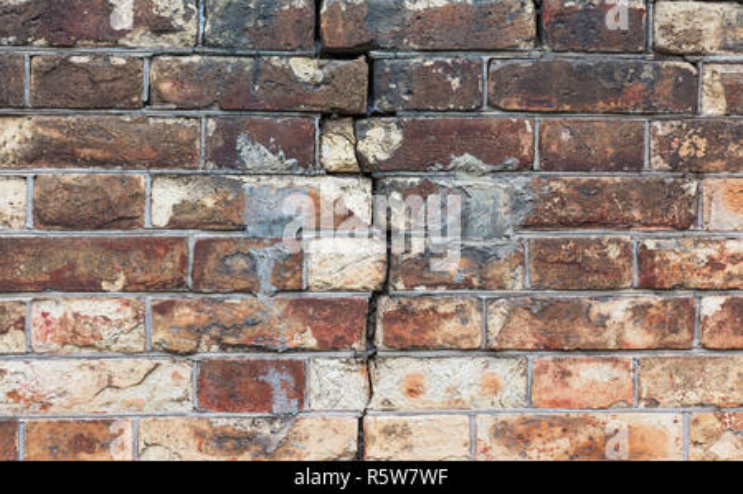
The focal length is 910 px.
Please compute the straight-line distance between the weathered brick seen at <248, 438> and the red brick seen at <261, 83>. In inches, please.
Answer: ~14.3in
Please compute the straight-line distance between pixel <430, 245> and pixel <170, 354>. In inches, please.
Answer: ~11.3in
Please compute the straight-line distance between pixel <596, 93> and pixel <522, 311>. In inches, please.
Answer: ~9.3in
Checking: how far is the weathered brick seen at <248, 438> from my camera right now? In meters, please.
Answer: It's 0.939m away.
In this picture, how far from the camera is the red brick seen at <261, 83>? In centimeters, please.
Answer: Roughly 92.8cm from the viewpoint.
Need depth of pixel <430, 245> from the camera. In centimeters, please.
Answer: Pixel <430, 245> sits about 93.8cm away.
